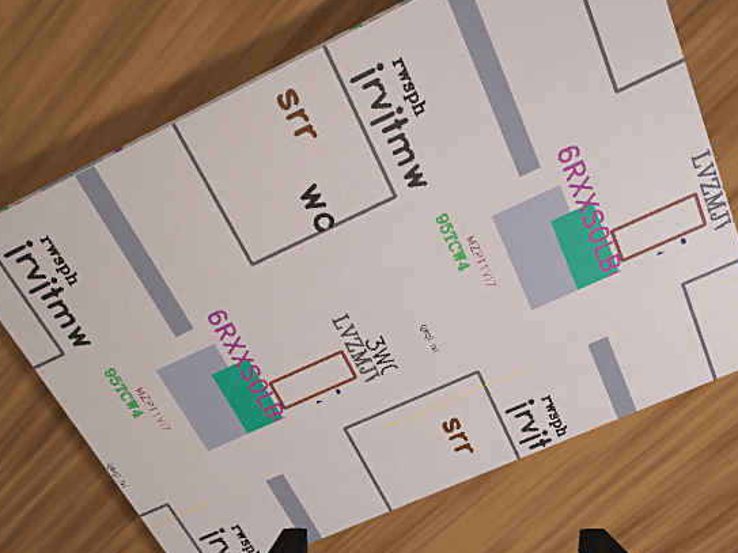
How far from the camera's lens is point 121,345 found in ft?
0.770

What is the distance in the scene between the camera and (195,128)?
0.695 feet

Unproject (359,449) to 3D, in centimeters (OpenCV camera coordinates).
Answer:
(-0.4, 6.3, 24.9)

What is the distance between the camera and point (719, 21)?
0.719ft

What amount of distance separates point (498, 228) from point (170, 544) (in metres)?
0.172

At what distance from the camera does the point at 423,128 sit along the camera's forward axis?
21.3cm

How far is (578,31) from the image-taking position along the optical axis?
20.5 centimetres

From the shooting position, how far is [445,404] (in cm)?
24.4

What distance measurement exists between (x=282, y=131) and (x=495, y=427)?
0.128 m

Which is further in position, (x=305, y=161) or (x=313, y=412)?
(x=313, y=412)

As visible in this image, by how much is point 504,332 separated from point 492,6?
0.104 metres

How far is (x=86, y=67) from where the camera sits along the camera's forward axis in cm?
22.0

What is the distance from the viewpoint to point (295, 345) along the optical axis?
0.236 metres

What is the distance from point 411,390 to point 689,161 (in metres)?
0.118

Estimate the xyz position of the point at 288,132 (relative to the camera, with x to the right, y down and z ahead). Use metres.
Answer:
(-0.025, -0.045, 0.213)

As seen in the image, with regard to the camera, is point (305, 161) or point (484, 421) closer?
point (305, 161)

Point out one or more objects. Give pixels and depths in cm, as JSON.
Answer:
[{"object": "book", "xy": [385, 262], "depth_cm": 22.7}]
